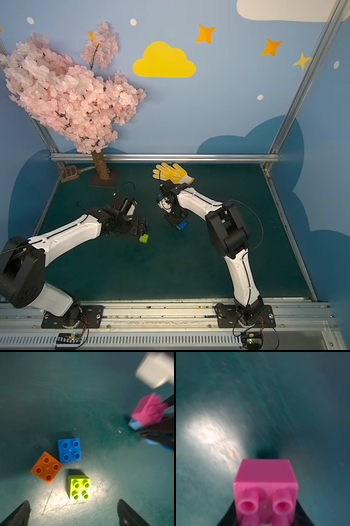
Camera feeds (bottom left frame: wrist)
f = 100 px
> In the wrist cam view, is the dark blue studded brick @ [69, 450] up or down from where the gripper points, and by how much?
0.7 in up
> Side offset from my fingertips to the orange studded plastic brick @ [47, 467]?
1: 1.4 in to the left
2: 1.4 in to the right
1
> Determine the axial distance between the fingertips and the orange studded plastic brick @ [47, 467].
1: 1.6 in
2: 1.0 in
1
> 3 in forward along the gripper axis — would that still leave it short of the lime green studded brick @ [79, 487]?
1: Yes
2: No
2
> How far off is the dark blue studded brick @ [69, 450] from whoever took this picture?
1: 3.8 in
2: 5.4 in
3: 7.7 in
2
